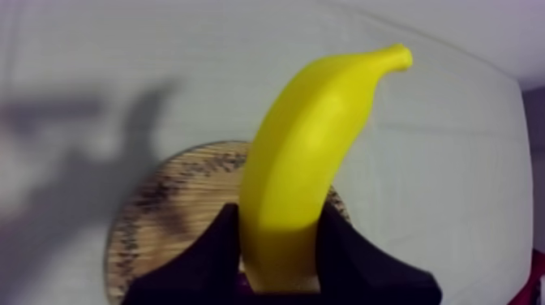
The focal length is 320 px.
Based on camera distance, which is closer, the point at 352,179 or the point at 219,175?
the point at 219,175

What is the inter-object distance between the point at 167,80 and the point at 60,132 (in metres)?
0.14

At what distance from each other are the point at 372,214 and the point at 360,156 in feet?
0.29

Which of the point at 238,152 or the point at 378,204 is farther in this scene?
the point at 378,204

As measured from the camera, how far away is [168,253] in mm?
320

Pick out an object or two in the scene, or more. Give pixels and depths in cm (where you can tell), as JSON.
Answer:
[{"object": "round wooden board", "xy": [158, 207], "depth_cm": 32.2}, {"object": "banana", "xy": [313, 154]}]

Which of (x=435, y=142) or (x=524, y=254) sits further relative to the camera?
(x=524, y=254)

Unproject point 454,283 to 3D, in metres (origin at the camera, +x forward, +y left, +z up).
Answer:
(0.504, -0.359, -0.253)

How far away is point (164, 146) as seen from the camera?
345 millimetres

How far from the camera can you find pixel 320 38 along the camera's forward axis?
0.46 m

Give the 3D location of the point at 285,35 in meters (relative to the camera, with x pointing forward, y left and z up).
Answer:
(0.434, -0.020, 0.174)

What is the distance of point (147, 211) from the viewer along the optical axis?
1.038 feet

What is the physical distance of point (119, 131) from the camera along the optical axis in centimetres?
32.7

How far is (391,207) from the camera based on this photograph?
0.46 m

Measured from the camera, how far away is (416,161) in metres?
0.50

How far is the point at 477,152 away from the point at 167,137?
0.63 metres

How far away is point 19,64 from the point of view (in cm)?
28.0

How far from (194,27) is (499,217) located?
76.7 cm
